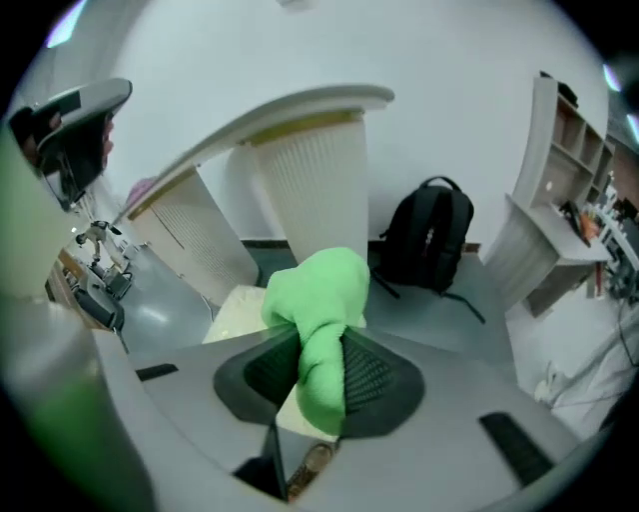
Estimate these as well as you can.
Camera-to-point at (237, 312) range? In meters, please.
=> 0.311 m
What distance is the point at (251, 262) from the camera at? In meters, please.
=> 0.912 m
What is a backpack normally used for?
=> It's for carrying personal stuff on your back.
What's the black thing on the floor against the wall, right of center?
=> It's a black backpack.
Depth estimate for the point at (325, 139), please. In meters, please.
=> 0.232 m
For my depth test, please say which of the point at (319, 188) and the point at (208, 296) is the farther object.
=> the point at (208, 296)
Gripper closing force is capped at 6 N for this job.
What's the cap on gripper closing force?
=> The closing force is capped at 6 N.
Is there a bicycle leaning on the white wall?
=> No, no bicycle there.
